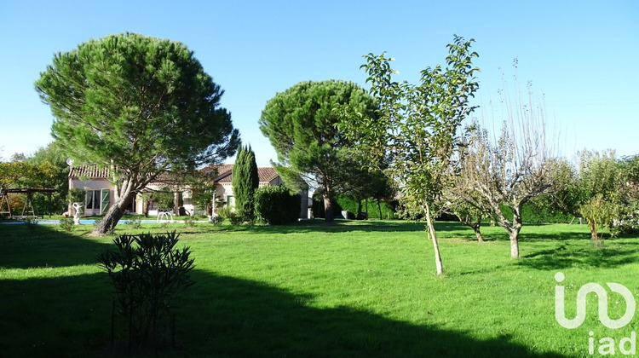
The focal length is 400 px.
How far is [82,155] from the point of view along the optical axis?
15.0m

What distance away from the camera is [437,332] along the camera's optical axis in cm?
446

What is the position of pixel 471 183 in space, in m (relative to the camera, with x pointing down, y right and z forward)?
(0.12, 3.86, 10.17)

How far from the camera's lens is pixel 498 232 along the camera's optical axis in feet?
61.0

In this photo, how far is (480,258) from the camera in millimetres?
9914

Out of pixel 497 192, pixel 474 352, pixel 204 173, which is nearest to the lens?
pixel 474 352

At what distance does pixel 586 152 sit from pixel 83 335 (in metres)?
19.7

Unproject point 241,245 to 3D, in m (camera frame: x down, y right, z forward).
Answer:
(2.05, -2.42, 12.43)

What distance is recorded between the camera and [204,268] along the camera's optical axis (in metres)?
8.38

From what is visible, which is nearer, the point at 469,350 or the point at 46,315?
the point at 469,350

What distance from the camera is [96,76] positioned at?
1483cm

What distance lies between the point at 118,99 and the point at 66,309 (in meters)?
12.4

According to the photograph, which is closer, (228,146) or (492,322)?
(492,322)

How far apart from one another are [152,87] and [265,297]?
12958mm

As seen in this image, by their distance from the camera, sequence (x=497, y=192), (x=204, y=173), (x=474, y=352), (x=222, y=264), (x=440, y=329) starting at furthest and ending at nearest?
(x=204, y=173)
(x=497, y=192)
(x=222, y=264)
(x=440, y=329)
(x=474, y=352)

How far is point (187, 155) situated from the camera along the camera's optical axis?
16.9 m

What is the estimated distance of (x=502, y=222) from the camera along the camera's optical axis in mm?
10594

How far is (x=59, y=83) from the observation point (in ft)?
51.1

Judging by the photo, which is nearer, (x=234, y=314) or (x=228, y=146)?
(x=234, y=314)

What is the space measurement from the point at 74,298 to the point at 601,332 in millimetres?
6738

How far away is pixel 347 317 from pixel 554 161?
8.06 m

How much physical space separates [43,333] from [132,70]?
43.7ft

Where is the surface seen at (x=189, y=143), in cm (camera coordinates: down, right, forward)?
(-141, -519, 1599)
